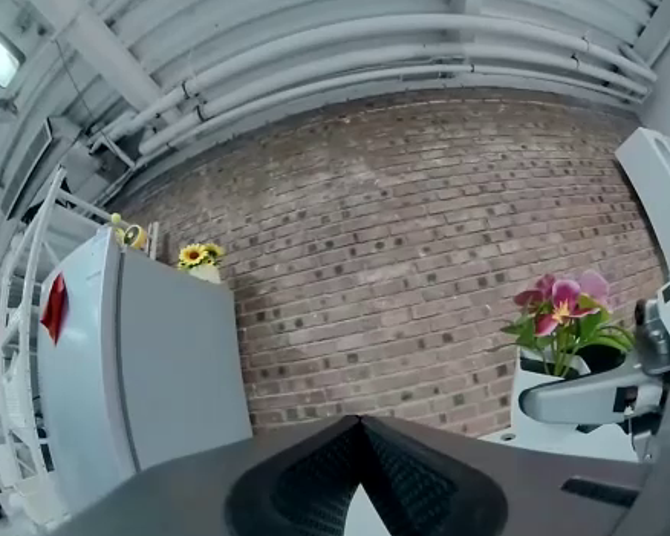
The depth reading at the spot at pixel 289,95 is 1140mm.
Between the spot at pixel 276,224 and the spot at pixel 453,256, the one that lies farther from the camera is the spot at pixel 276,224.
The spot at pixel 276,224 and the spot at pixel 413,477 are 1095mm apart.
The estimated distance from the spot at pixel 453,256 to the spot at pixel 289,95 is 1185mm.
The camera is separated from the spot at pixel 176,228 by 1240mm.
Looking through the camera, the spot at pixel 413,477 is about 56mm away.
